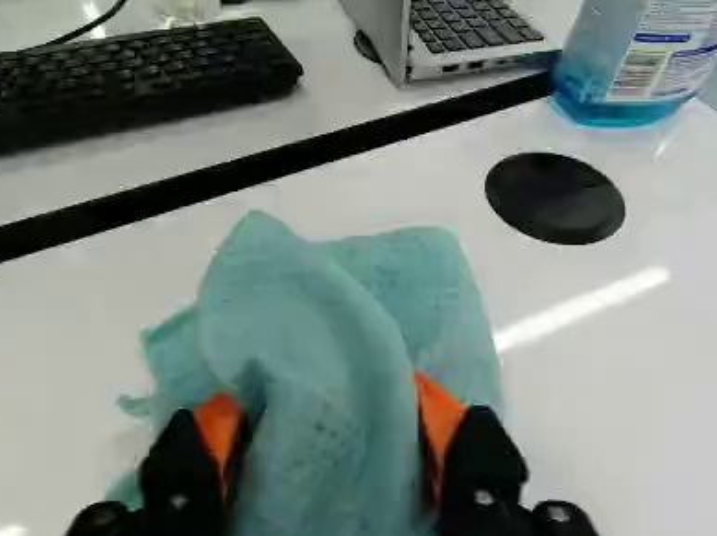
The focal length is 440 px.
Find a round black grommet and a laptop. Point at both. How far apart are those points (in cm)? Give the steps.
Round black grommet: pixel (555, 198), depth ≈ 29.1 cm
Laptop: pixel (435, 41), depth ≈ 36.3 cm
Offset in the image plane ≈ 16.1 cm
Depth offset = 36.3 - 29.1 = 7.2 cm
Total distance = √(offset in the image plane² + depth offset²) = √(16.1² + 7.2²) = 17.6 cm
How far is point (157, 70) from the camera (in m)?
0.329
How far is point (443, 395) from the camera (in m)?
0.167
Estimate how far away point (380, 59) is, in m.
0.382
